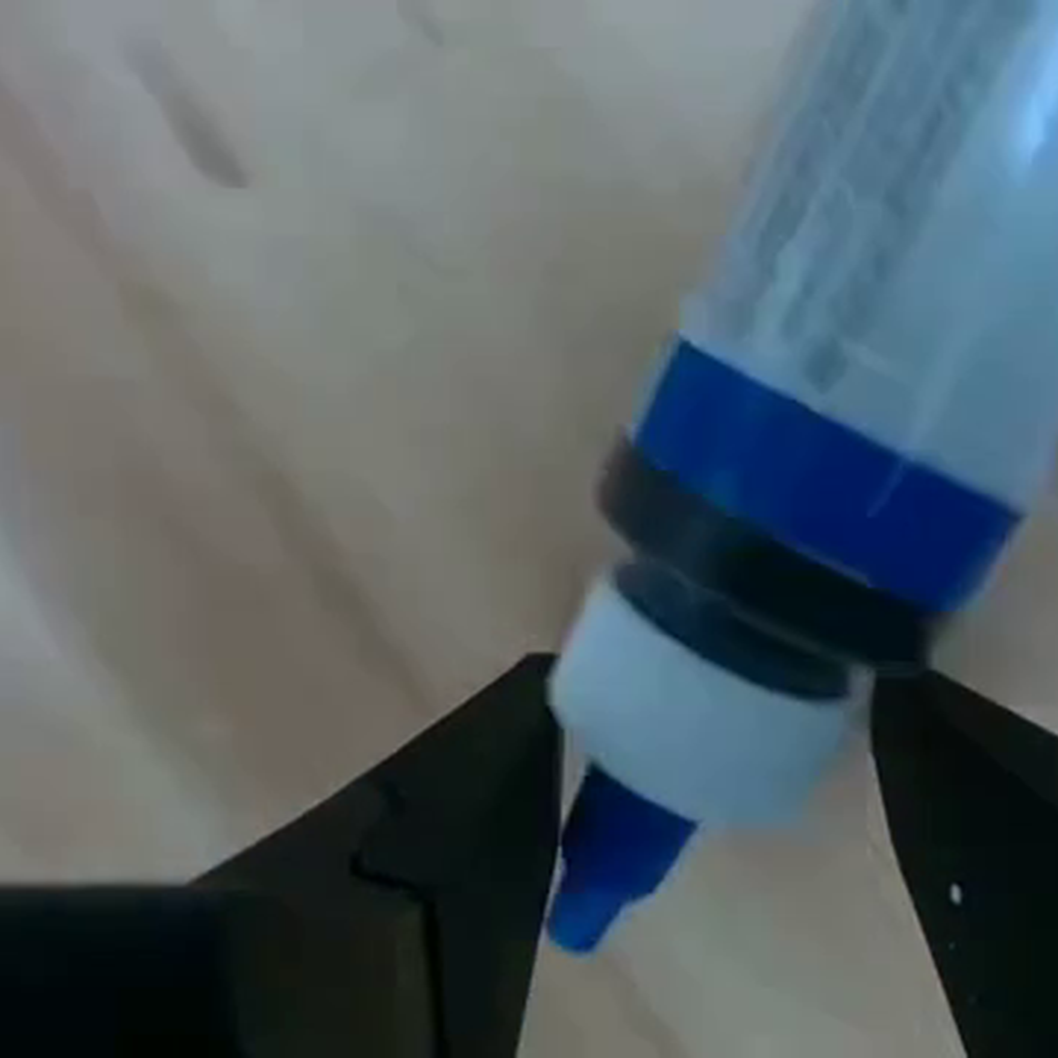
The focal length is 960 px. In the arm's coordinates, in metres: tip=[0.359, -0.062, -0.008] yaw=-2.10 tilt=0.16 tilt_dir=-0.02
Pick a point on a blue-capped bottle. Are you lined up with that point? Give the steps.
Blue-capped bottle: at (927, 324)
Going straight down, the gripper lands at: (726, 696)
Offset right in the picture ≈ 0.014 m
Offset up in the picture ≈ 0.042 m
Picture right, in the arm's axes = (cos(yaw), sin(yaw)) = (cos(-2.10), sin(-2.10)) = (-0.505, -0.863)
Picture up, in the arm's axes = (-sin(yaw), cos(yaw)) = (0.863, -0.505)
Move = offset right × picture right + offset up × picture up = 0.014 × (-0.505, -0.863) + 0.042 × (0.863, -0.505) = (0.029, -0.033) m
New position = tip + move = (0.359, -0.062) + (0.029, -0.033) = (0.388, -0.095) m
Distance to move = √(0.029² + (-0.033)²) = 0.044 m
Lined up (within 0.02 m)? 0.044 ≥ 0.02, so no
